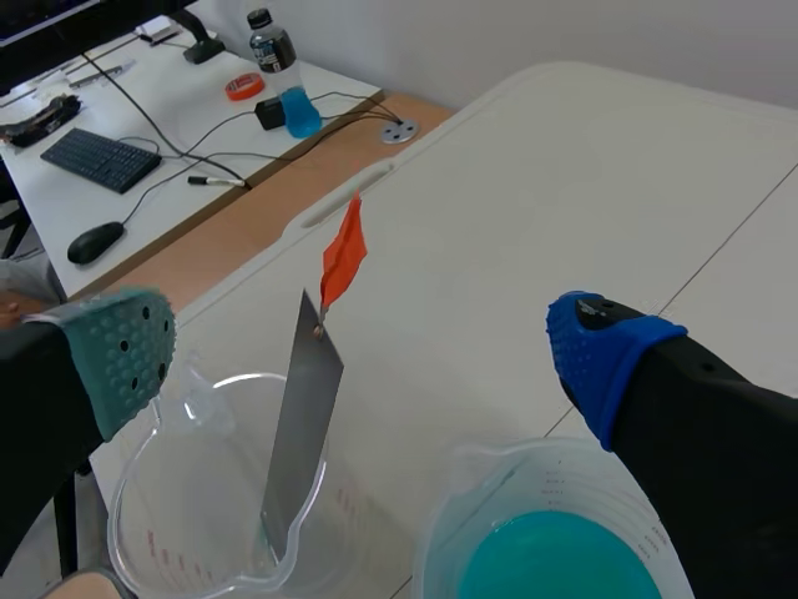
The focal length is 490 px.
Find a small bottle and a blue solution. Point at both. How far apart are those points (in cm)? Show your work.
Small bottle: at (269, 43), depth ≈ 79.2 cm
Blue solution: at (544, 554), depth ≈ 20.1 cm
Offset across the image ≈ 59.3 cm
Depth offset = 79.2 - 20.1 = 59.1 cm
Total distance = sqrt(offset across the image^2 + depth offset^2) = sqrt(59.3^2 + 59.1^2) = 83.7 cm
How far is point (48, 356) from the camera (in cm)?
7.8
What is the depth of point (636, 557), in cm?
19.0
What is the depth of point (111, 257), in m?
0.812
